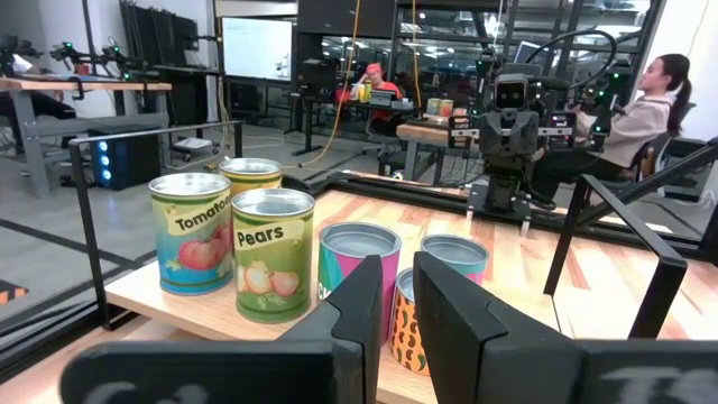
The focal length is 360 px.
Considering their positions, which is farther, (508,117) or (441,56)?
(441,56)

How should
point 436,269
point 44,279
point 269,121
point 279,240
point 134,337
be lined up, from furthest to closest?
point 269,121 > point 44,279 > point 134,337 > point 279,240 > point 436,269

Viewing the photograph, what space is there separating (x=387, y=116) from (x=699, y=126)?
118.20 inches

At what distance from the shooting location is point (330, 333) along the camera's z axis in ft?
0.198

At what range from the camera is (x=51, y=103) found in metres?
3.177

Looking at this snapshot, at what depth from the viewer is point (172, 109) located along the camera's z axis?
3.910 meters

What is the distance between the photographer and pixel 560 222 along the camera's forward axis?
697 mm

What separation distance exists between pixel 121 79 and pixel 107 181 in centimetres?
93.6

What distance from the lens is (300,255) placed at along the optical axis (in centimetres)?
30.4

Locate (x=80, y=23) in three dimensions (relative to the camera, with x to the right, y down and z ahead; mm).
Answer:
(-2818, -1824, 3587)

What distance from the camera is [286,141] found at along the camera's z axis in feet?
13.758

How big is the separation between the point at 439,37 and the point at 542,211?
3283 mm

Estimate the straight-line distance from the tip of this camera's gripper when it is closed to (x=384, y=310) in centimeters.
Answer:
18.4

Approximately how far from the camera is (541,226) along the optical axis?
697mm

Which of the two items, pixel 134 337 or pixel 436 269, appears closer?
pixel 436 269

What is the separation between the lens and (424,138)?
211.4 centimetres

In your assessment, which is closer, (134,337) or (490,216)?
(134,337)

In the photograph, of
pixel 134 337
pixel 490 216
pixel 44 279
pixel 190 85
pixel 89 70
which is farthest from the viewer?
pixel 190 85

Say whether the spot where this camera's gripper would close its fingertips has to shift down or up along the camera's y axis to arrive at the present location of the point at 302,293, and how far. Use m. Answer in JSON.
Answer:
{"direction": "down", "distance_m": 0.058}

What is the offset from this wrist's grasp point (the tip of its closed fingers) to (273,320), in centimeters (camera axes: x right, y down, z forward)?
(-8.6, 7.9, 19.9)

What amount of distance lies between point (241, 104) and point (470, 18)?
2805 millimetres

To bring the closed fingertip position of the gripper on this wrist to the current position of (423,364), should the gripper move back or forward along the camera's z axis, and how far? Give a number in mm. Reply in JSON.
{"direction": "forward", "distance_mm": 162}

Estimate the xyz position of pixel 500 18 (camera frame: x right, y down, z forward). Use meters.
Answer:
(1.383, -1.870, 3.600)

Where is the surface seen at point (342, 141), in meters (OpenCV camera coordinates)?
(-0.220, -0.711, 4.057)

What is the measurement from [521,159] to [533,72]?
0.522 ft

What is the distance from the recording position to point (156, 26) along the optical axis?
12.806 feet

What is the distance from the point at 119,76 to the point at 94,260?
374.4 cm
